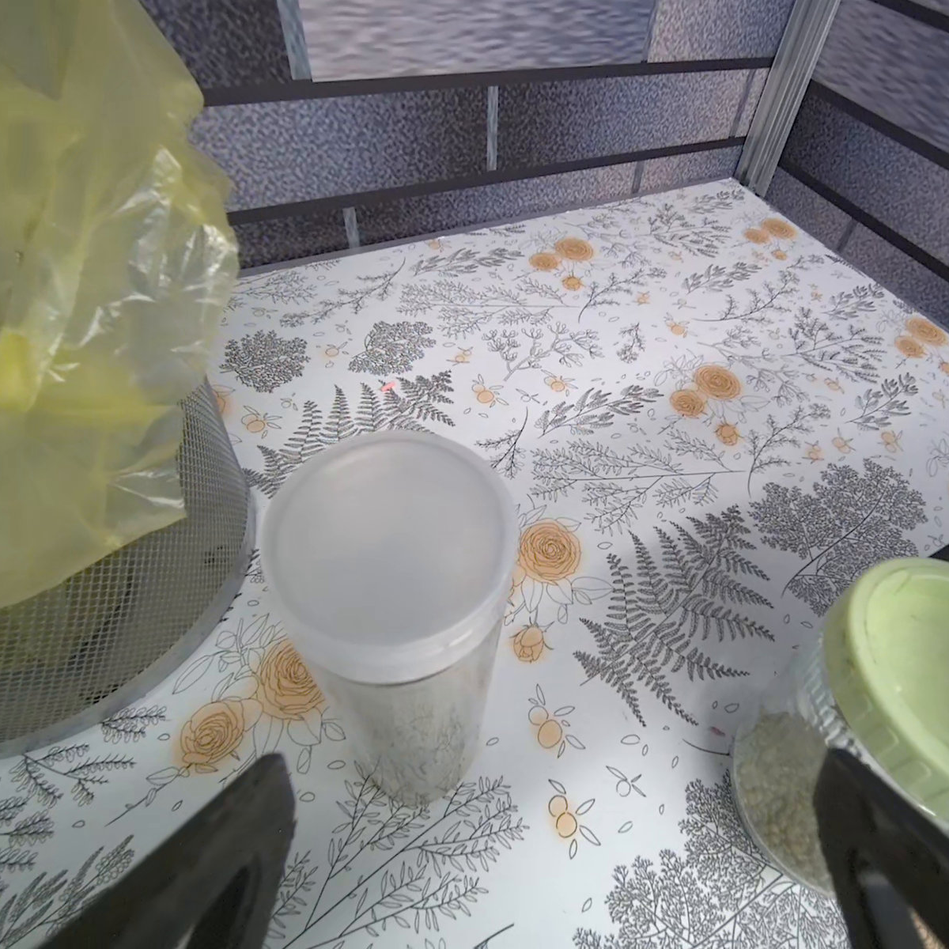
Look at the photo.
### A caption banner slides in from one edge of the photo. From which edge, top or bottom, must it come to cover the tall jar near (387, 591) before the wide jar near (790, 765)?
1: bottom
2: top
2

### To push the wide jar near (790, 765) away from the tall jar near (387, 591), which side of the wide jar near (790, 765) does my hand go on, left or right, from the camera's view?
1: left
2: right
1

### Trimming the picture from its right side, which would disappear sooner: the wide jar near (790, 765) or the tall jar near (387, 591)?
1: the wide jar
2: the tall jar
1

